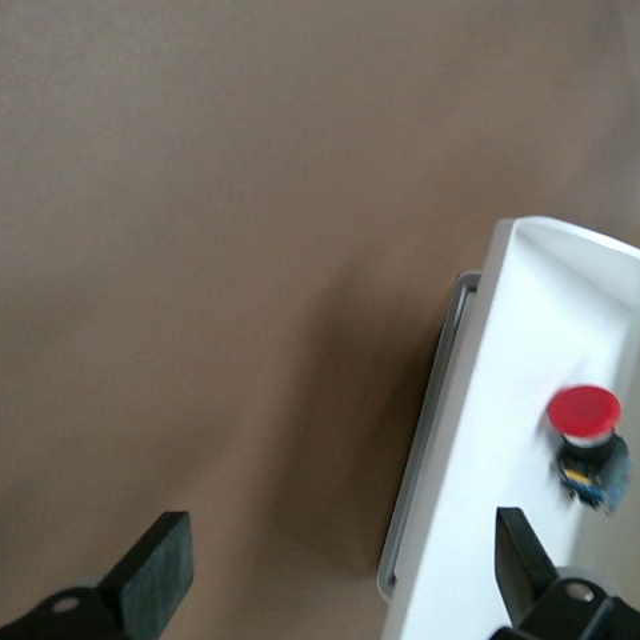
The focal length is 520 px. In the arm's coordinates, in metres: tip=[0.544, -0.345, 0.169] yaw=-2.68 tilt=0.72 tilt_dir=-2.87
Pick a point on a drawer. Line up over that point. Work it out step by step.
Drawer: at (482, 442)
Going straight down, the gripper lands at: (157, 388)
Gap right in the picture ≈ 0.121 m
Gap up in the picture ≈ -0.024 m
Picture right, in the arm's axes = (cos(yaw), sin(yaw)) = (cos(-2.68), sin(-2.68)) = (-0.895, -0.445)
Picture up, in the arm's axes = (-sin(yaw), cos(yaw)) = (0.445, -0.895)
Move = gap right × picture right + gap up × picture up = 0.121 × (-0.895, -0.445) + (-0.024) × (0.445, -0.895) = (-0.119, -0.032) m
Target = tip + move = (0.544, -0.345) + (-0.119, -0.032) = (0.425, -0.377) m
Distance to move = √((-0.119)² + (-0.032)²) = 0.123 m
Lined up already (within 0.02 m)? 0.123 ≥ 0.02, so no
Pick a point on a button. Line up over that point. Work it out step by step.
Button: at (587, 427)
Going straight down, the gripper lands at: (157, 388)
Gap right in the picture ≈ 0.190 m
Gap up in the picture ≈ -0.030 m
Picture right, in the arm's axes = (cos(yaw), sin(yaw)) = (cos(-2.68), sin(-2.68)) = (-0.895, -0.445)
Picture up, in the arm's axes = (-sin(yaw), cos(yaw)) = (0.445, -0.895)
Move = gap right × picture right + gap up × picture up = 0.190 × (-0.895, -0.445) + (-0.030) × (0.445, -0.895) = (-0.183, -0.058) m
Target = tip + move = (0.544, -0.345) + (-0.183, -0.058) = (0.361, -0.403) m
Distance to move = √((-0.183)² + (-0.058)²) = 0.192 m
Lined up already (within 0.02 m)? 0.192 ≥ 0.02, so no
